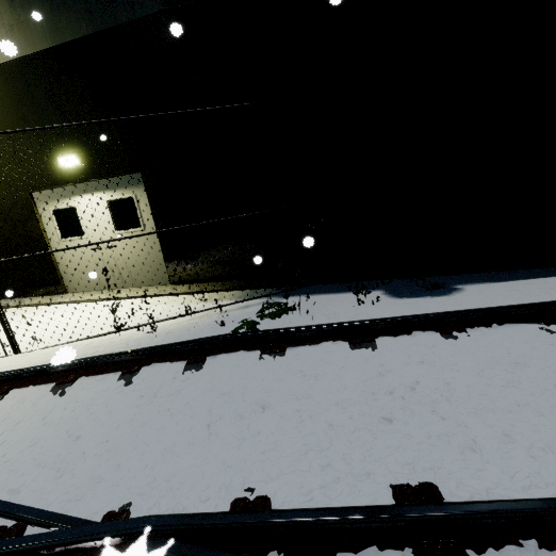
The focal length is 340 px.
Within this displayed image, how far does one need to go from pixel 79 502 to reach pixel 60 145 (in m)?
7.47

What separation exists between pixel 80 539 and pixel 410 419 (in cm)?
202

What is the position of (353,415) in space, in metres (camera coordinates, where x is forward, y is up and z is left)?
(2.50, -1.02, -0.56)

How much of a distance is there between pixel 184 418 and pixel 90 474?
28.2 inches

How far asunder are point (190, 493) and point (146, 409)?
3.78 ft

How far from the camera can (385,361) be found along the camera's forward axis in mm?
3081

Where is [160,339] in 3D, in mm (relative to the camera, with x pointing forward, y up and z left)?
(4408, -784, 1502)

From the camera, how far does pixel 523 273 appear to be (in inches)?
205

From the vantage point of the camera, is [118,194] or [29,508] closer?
[29,508]

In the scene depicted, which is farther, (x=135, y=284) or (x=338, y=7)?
(x=135, y=284)

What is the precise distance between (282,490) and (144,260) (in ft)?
22.3

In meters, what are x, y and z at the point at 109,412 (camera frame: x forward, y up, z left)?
(3.06, -1.19, 1.49)

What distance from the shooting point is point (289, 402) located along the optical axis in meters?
2.77

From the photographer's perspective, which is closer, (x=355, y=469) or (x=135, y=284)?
(x=355, y=469)

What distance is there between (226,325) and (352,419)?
245cm

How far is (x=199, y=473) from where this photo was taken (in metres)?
2.20

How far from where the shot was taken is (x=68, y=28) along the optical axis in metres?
6.50

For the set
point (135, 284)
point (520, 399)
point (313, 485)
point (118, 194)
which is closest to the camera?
point (313, 485)

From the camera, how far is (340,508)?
1627 millimetres

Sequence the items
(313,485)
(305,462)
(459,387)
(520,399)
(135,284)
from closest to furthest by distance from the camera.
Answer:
(313,485) < (305,462) < (520,399) < (459,387) < (135,284)

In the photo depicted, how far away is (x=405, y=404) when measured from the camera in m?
2.48

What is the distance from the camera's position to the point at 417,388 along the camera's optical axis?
8.75 ft

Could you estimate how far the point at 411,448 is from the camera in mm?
2090
